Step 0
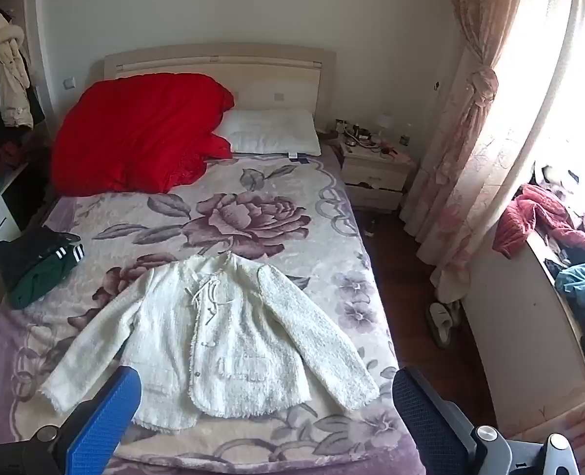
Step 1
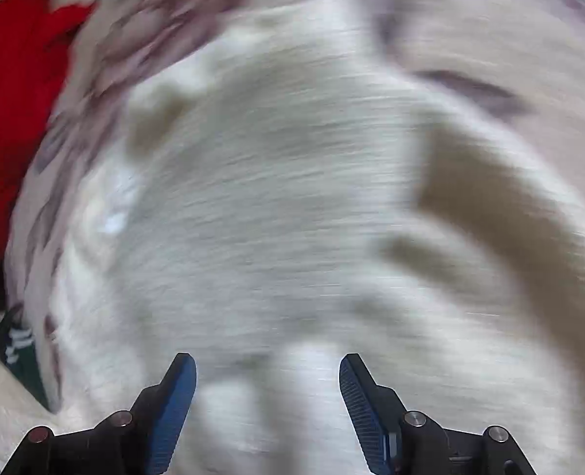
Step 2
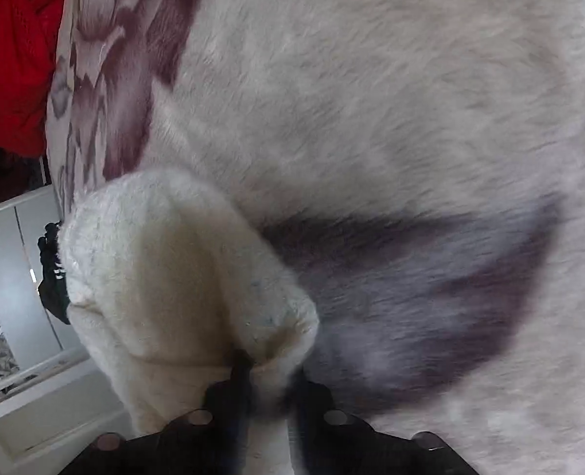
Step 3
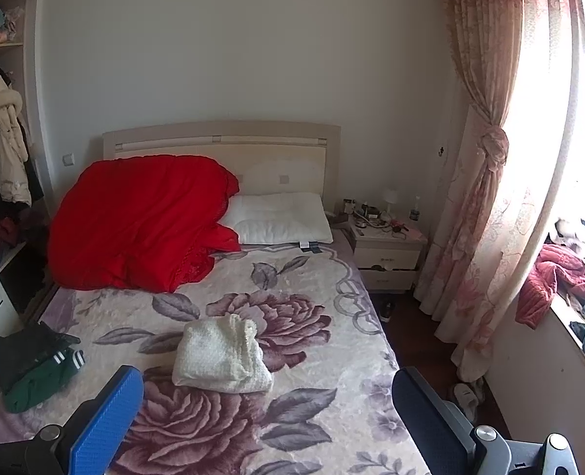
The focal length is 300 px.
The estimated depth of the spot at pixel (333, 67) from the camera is 5.0ft.
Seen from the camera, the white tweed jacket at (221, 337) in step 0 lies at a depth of 2.4ft.
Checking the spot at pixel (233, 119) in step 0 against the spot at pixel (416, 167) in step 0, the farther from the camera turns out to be the spot at pixel (416, 167) in step 0.
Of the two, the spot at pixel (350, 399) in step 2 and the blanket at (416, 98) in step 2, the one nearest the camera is the blanket at (416, 98) in step 2.
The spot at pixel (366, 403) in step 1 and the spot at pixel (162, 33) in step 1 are 1.6ft apart.
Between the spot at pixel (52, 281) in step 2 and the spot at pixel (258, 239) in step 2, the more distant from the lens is the spot at pixel (52, 281) in step 2.
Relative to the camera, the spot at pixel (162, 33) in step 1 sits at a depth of 1.1ft.
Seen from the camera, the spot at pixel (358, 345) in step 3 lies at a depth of 3.2ft.
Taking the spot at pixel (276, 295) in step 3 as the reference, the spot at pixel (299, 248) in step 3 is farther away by 1.0ft.
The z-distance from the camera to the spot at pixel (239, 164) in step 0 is 4.4ft.
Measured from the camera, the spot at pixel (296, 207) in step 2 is 0.4ft away.
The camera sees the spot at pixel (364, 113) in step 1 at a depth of 0.6ft.
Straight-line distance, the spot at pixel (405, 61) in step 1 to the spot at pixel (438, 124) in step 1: 0.2ft.
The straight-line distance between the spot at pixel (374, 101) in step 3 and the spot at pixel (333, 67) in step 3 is 1.1ft.
